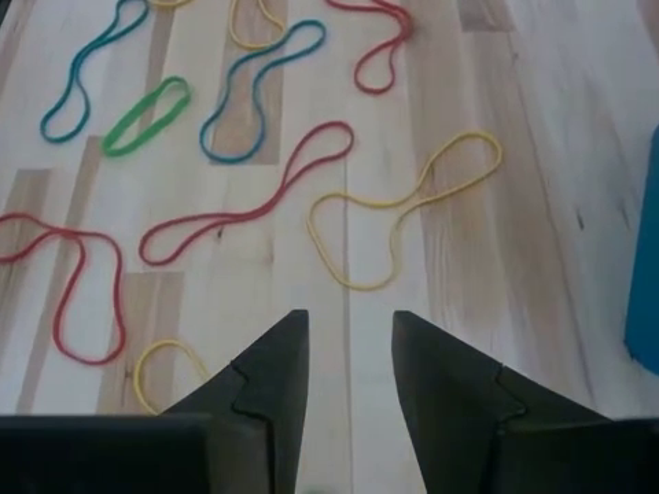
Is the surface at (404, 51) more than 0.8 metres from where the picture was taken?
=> no
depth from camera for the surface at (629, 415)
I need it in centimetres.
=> Roughly 22.8 centimetres from the viewpoint.
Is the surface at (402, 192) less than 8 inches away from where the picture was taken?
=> no
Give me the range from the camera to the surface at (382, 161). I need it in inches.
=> 11.4 inches from the camera.
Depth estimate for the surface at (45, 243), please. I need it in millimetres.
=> Estimated at 266 millimetres.
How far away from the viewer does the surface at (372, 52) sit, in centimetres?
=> Roughly 32.8 centimetres from the viewpoint.
